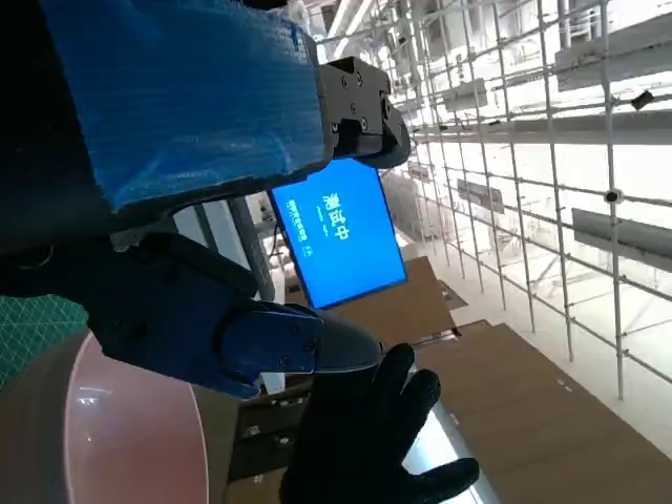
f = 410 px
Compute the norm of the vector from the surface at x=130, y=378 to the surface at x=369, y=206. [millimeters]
around 1128 mm
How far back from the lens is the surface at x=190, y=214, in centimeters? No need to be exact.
around 107 cm
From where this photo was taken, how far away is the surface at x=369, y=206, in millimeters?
around 1386 mm
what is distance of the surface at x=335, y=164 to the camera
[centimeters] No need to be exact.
around 134 cm
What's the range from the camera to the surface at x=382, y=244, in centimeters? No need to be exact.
around 141 cm
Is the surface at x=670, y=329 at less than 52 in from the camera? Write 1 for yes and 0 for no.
0
